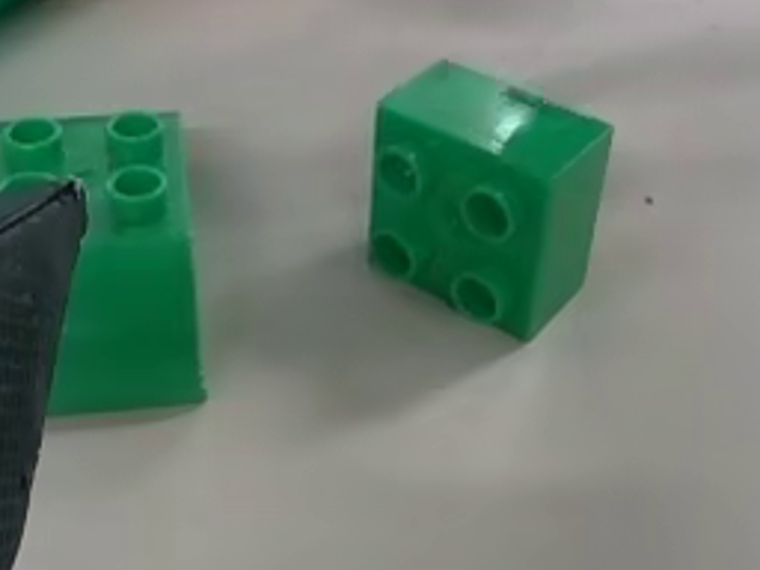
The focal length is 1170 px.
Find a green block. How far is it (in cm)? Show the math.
Location: (491, 173)
Endpoints: (375, 156), (593, 242)
Apparent size = sqrt((593 - 375)^2 + (242 - 156)^2) = 234 px
Actual size: about 3.7 cm
Depth = focal length * actual size / apparent size = 1170 * 3.7 / 234 = 18.5 cm
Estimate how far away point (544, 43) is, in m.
0.259
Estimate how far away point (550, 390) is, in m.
0.175
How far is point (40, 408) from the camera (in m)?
0.089
